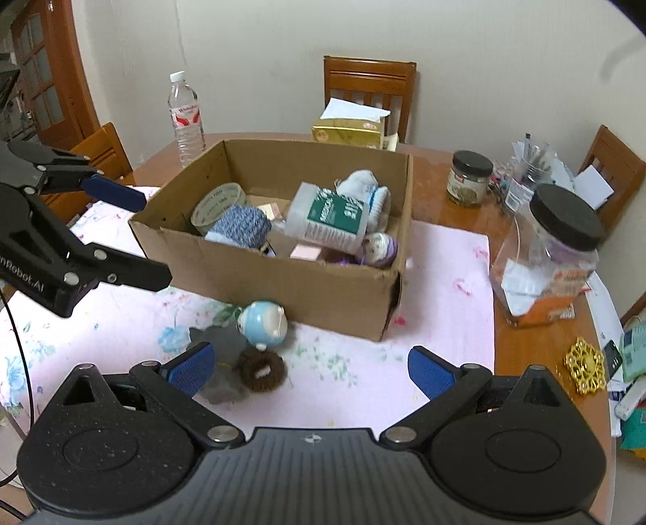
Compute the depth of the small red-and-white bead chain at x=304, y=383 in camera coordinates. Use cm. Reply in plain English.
This photo doesn't show any small red-and-white bead chain.
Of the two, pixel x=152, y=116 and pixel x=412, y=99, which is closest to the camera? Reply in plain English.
Measured from the camera, the closer of pixel x=152, y=116 and pixel x=412, y=99 is pixel x=412, y=99.
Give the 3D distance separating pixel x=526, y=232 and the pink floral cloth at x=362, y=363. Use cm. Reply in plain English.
The estimated distance from the pink floral cloth at x=362, y=363 to pixel x=526, y=232 is 21.6cm.
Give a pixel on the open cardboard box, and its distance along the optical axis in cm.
x=306, y=291, 26.0cm
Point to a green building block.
This photo doesn't show any green building block.
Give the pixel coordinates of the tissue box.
x=347, y=131
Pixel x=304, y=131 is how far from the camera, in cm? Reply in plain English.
The distance from the camera to pixel x=304, y=131 comes out to 132.9cm.
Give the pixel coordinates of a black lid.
x=567, y=217
